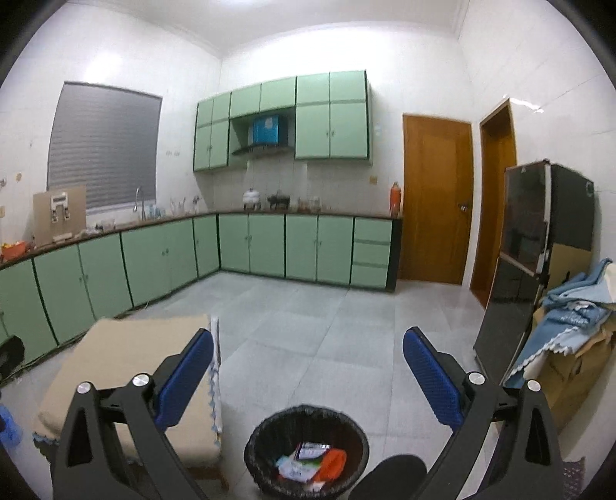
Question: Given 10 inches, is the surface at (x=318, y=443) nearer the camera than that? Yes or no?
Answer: no

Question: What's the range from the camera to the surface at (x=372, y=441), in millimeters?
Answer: 776 millimeters

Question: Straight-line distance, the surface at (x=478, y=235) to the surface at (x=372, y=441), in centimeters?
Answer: 245.4 centimeters

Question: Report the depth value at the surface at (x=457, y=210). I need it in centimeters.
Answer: 234.1 centimeters

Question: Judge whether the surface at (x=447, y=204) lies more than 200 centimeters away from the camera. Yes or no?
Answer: yes

